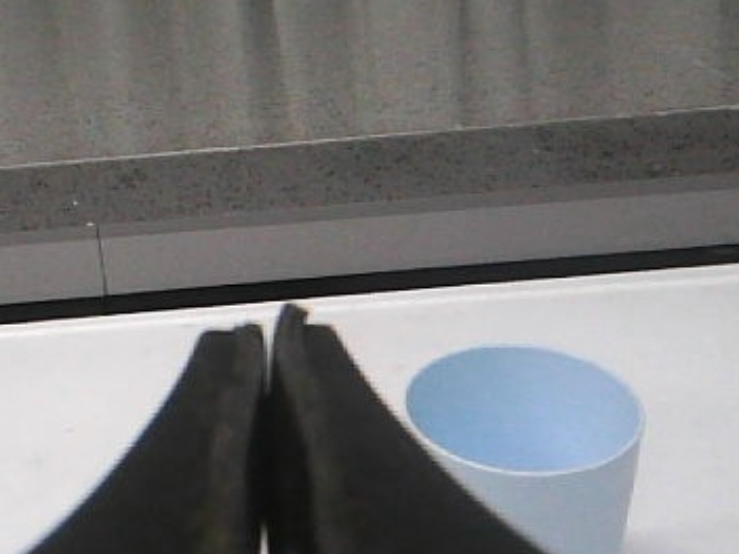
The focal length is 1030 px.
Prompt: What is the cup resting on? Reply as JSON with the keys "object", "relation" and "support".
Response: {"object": "cup", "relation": "on", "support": "white surface"}

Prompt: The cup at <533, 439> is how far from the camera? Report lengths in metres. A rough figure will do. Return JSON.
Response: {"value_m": 0.39}

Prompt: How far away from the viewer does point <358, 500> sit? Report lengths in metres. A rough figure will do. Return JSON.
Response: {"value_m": 0.08}

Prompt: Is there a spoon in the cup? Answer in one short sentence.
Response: No, there is no spoon visible in the cup.

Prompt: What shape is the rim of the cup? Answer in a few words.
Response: Round

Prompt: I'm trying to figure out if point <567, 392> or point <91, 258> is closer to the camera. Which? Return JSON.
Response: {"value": "point <567, 392>"}

